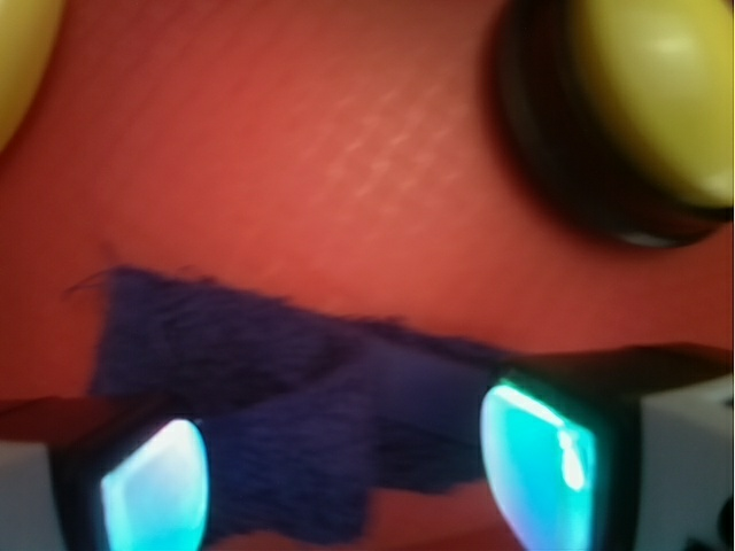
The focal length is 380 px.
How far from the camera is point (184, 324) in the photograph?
0.327 ft

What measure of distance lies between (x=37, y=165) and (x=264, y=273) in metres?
0.071

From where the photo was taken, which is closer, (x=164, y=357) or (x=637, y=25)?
(x=637, y=25)

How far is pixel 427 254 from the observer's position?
10.8cm

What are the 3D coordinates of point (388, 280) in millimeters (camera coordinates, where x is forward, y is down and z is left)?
(107, 0, -11)

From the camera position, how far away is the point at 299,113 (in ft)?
0.347

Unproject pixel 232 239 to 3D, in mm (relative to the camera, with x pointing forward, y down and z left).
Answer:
(103, -11, 32)

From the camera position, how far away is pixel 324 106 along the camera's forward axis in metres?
0.106

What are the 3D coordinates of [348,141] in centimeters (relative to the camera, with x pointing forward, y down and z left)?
(10.7, -3.9, 0.0)

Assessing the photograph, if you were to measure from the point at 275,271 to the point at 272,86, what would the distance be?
52mm

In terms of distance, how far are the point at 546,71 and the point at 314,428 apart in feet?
0.351

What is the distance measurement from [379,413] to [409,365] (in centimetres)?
1.5

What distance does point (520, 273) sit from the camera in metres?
0.110

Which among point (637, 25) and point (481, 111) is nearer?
point (637, 25)

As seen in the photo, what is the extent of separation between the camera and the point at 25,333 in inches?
3.83

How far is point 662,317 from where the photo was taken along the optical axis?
0.112m

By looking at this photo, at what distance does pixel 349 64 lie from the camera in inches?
4.18

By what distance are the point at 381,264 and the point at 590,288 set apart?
0.208ft

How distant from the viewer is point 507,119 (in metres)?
0.109
